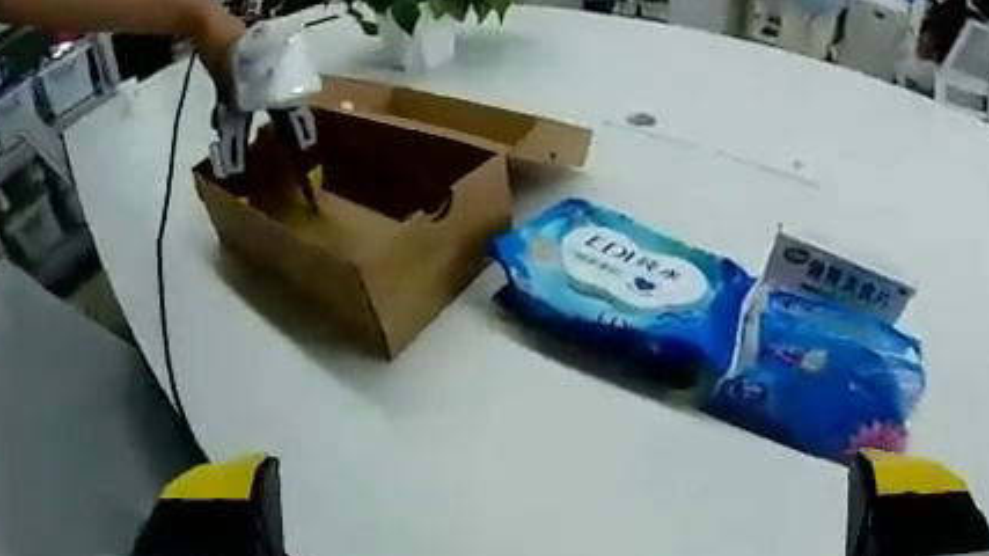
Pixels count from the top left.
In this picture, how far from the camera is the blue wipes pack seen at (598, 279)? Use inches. 12.8 in
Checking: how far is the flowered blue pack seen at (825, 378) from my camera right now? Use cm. 25.0 cm
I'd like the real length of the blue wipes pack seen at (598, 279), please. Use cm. 17.6 cm
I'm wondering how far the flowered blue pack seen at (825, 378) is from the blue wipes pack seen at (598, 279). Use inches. 6.3 in
